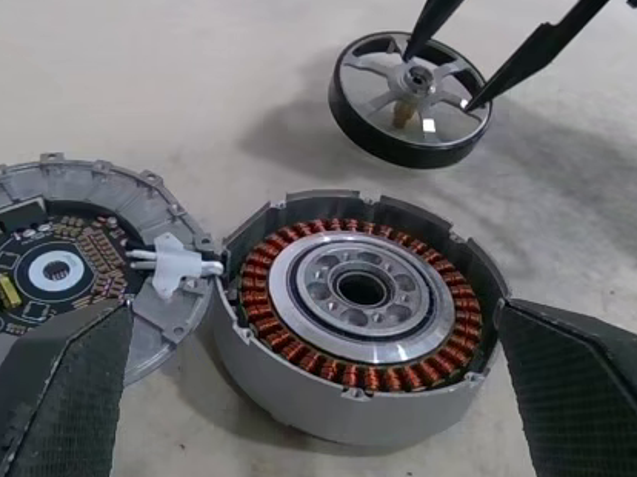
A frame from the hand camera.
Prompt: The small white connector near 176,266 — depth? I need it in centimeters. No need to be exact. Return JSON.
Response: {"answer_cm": 17}

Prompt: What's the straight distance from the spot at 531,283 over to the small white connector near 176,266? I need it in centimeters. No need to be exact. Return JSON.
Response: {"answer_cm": 14}

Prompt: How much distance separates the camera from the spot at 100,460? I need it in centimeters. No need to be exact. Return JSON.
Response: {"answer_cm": 9}

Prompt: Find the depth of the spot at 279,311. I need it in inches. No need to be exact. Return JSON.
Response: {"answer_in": 7}

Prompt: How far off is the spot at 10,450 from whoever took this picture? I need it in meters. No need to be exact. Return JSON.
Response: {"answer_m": 0.06}

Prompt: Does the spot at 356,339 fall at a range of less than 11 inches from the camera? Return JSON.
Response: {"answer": true}

